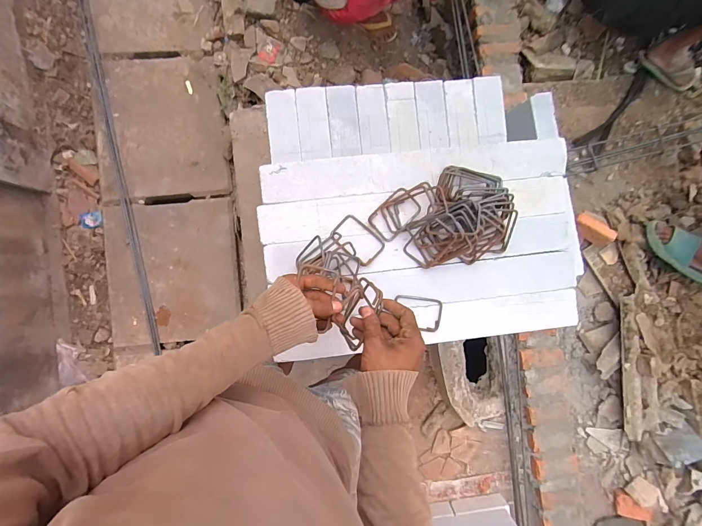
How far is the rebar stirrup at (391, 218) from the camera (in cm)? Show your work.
Opposite edges: (376, 233), (418, 192)
Real size ≈ 11.0 cm
Size in the image = √((418 - 376)² + (233 - 192)²) = 59 px
Focal length ≈ 350 px
Distance = focal length × real size / size in the image = 350 × 11.0 / 59 = 65.3 cm
